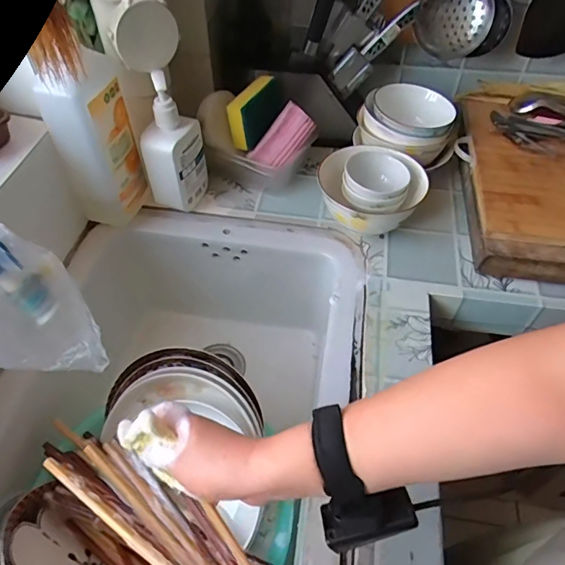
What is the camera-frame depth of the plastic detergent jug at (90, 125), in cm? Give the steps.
Opposite edges: (81, 49), (140, 207)
Actual size across the view ~ 23.0 cm
Size in pixels = sqrt((140 - 81)**2 + (207 - 49)**2) = 169 px
Focal length ~ 470 px
Distance = focal length * actual size / size in pixels = 470 * 23.0 / 169 = 64.0 cm
